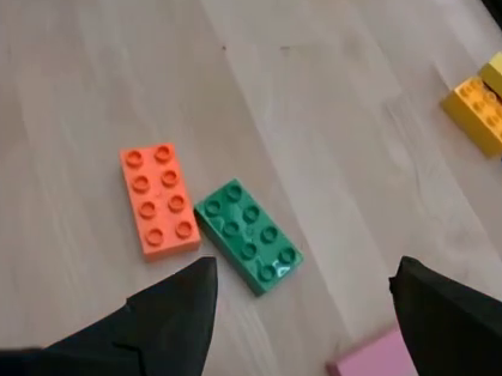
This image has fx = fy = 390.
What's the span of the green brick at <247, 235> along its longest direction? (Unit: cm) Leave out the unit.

6.4

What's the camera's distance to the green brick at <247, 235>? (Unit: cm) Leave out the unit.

22.3

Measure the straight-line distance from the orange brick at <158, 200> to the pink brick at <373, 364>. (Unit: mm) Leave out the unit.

152

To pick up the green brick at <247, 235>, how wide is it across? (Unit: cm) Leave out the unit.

3.4

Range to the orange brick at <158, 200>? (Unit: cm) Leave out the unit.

21.6

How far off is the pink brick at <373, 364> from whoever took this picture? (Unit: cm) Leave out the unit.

21.9

